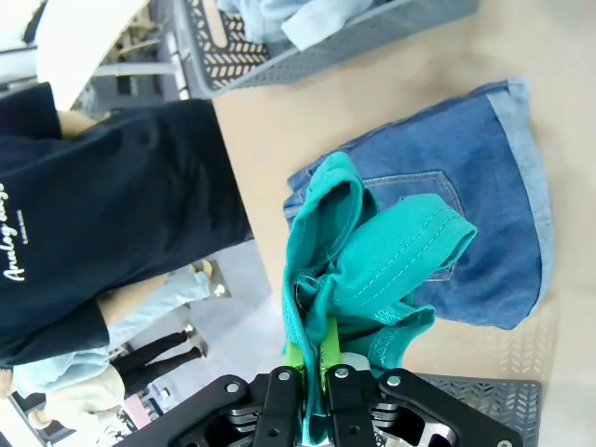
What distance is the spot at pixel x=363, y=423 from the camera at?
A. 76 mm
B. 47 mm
A
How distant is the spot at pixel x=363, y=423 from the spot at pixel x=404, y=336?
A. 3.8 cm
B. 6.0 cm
B
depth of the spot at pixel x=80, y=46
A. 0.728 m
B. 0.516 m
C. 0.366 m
A
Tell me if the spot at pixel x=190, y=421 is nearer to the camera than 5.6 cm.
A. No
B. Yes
A
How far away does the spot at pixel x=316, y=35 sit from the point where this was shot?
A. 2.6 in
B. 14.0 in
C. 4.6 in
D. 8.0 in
D
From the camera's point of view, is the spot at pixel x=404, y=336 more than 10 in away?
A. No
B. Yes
A
